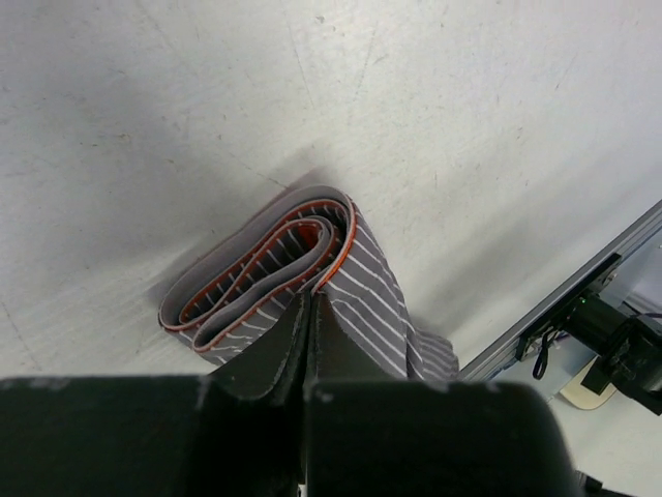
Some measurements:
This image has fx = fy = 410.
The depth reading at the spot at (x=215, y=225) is 16 cm.
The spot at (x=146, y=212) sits 14 cm from the camera.
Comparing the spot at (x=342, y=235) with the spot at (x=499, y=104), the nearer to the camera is the spot at (x=342, y=235).
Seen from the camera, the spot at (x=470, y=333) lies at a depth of 39 cm.
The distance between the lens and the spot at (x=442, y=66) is 18 cm.
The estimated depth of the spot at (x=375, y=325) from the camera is 20 cm.
